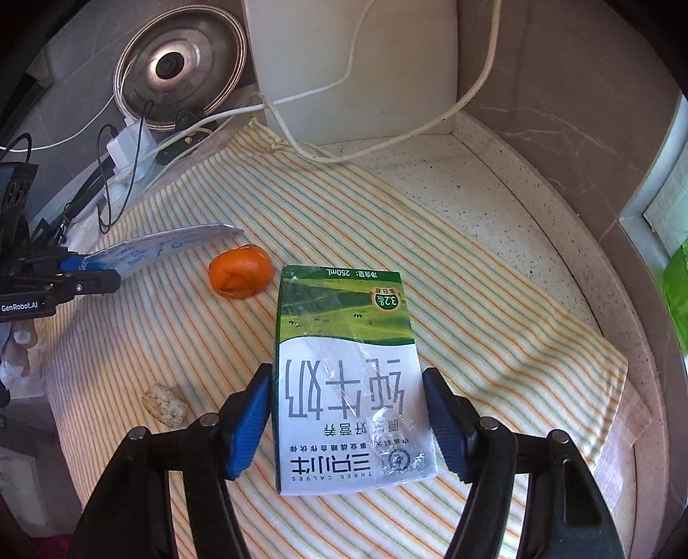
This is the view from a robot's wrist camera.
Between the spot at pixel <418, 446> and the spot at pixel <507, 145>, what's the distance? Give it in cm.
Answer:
36.3 cm
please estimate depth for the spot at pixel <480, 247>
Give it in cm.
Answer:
21.6 cm
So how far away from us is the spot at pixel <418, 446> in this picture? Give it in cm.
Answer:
9.3 cm
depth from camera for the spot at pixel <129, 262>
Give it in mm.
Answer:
165 mm
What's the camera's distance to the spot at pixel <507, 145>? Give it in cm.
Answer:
26.1 cm
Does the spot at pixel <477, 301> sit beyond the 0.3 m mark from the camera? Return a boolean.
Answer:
false
